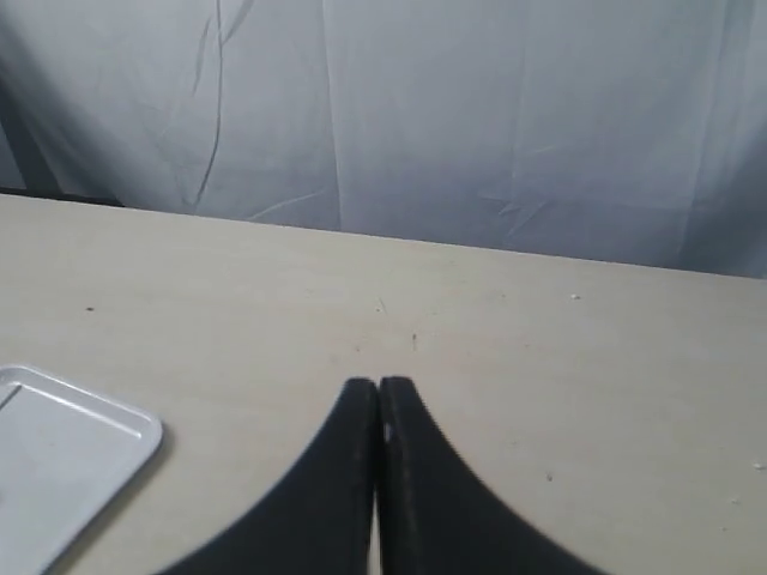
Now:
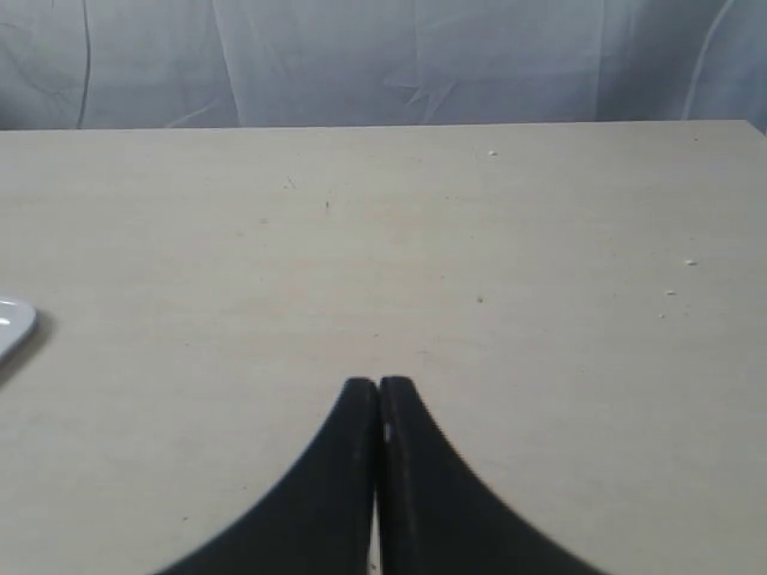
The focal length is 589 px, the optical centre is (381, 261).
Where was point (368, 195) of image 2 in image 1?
[453, 331]
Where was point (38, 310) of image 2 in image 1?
[164, 425]
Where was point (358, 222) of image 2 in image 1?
[442, 362]
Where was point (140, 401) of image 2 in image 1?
hidden
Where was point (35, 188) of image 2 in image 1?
[164, 279]
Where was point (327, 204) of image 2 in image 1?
[415, 335]
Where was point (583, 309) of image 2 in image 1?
[644, 506]
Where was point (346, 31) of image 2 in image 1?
[449, 147]
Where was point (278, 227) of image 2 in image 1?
[369, 356]
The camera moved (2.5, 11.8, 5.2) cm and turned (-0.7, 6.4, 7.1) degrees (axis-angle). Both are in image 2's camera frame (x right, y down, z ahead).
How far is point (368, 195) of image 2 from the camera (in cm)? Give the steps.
Same point in image 1: (453, 331)
Lens distortion: small
With the camera's turn undone = (453, 331) rotated by (0.7, -6.4, -7.1) degrees = (395, 318)
Parallax in y = 318 - 195 = 123 px
Pixels from centre = 318 - 261 = 57 px
Depth = (focal length * move down - pixels from centre * move ahead) / parallax = (589 * 11.8 - 57 * 5.2) / 123 = (6950.2 - 296.4) / 123 = 6653.8 / 123 = 54.1 cm
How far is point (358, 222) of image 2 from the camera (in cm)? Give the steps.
Same point in image 1: (442, 362)
Lens distortion: small
With the camera's turn undone = (442, 362) rotated by (0.7, -6.4, -7.1) degrees = (388, 350)
Parallax in y = 350 - 222 = 128 px
Pixels from centre = 350 - 261 = 89 px
Depth = (focal length * move down - pixels from centre * move ahead) / parallax = (589 * 11.8 - 89 * 5.2) / 128 = (6950.2 - 462.8) / 128 = 6487.4 / 128 = 50.7 cm
